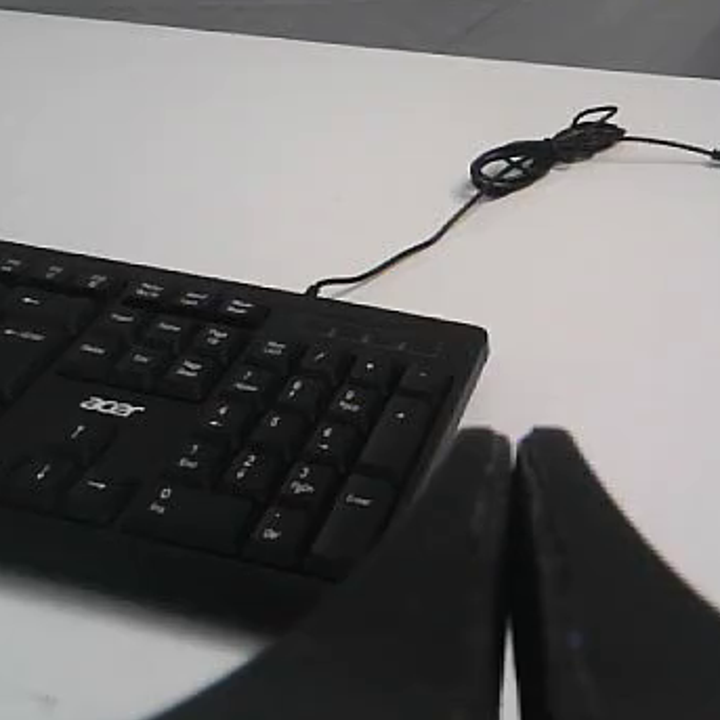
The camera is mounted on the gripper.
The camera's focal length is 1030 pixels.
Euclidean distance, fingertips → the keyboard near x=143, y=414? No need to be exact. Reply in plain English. The keyboard near x=143, y=414 is located 26 cm from the end effector's fingertips.
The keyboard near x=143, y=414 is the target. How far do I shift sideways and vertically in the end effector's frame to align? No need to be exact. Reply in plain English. The sideways and vertical offset from the gripper's axis to the keyboard near x=143, y=414 is 12 cm to the left and 10 cm down.
